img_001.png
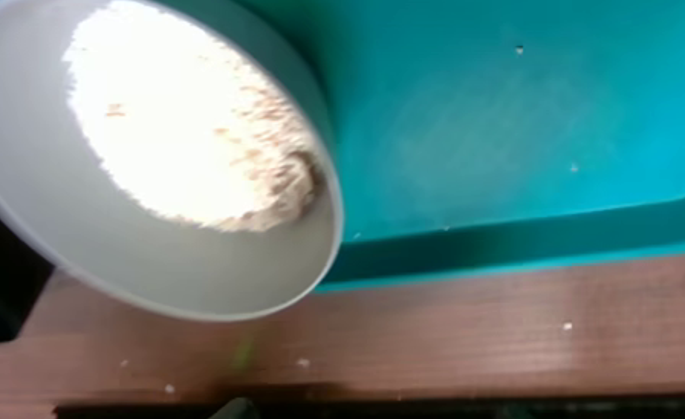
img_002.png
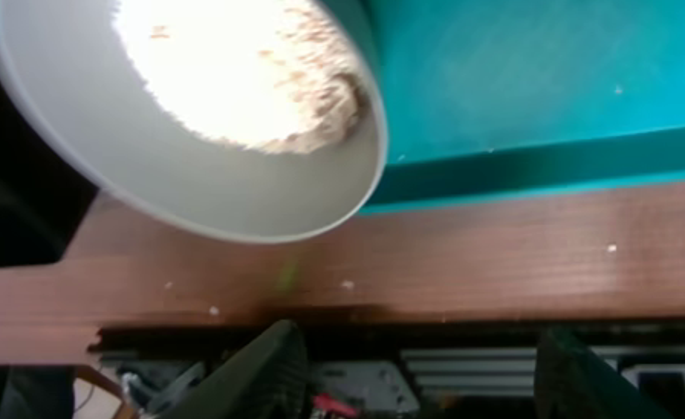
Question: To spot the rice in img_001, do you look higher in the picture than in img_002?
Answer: no

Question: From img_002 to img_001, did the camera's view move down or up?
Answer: up

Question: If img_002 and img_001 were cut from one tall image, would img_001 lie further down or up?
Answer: up

